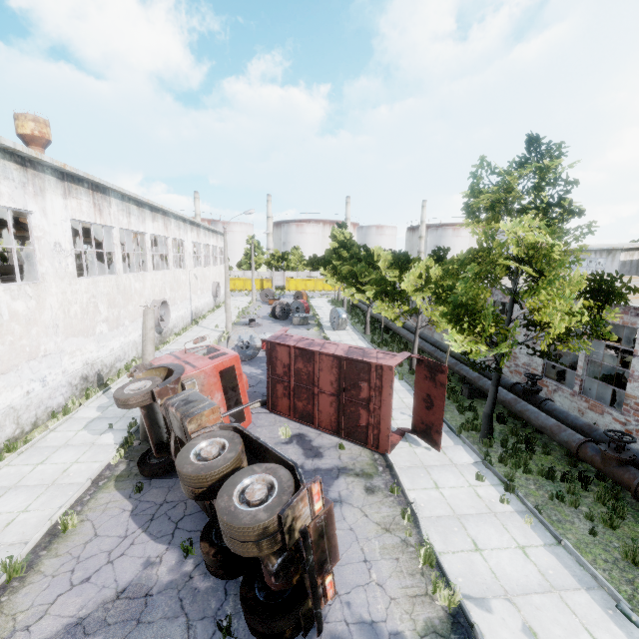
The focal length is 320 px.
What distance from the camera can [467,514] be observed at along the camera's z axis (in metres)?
8.23

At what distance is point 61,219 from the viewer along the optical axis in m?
13.4

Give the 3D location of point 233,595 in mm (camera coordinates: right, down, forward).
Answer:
(-1668, 5333, 6172)

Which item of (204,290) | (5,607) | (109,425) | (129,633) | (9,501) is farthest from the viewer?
(204,290)

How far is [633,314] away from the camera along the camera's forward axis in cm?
1095

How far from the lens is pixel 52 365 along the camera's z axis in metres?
12.8

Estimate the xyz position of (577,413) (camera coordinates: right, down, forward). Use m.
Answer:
(10.57, 3.86, 13.09)

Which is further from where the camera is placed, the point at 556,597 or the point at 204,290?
the point at 204,290

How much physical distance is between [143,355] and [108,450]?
3.32 meters

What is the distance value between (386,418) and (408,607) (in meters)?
4.93

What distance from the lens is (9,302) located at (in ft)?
35.7

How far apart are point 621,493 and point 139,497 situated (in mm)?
13444

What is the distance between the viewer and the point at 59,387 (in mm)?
13234

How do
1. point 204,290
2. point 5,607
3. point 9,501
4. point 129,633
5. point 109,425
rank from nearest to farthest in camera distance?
point 129,633 → point 5,607 → point 9,501 → point 109,425 → point 204,290

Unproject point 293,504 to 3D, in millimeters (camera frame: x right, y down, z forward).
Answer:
(-401, 2808, 4844)

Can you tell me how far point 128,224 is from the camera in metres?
19.0

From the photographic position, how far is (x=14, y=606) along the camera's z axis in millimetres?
5926

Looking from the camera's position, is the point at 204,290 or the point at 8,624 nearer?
the point at 8,624

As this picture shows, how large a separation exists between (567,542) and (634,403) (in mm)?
6665

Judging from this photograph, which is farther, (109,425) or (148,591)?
(109,425)

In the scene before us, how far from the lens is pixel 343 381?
11.1m

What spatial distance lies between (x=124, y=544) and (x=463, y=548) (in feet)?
25.2

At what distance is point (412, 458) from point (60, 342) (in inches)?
574
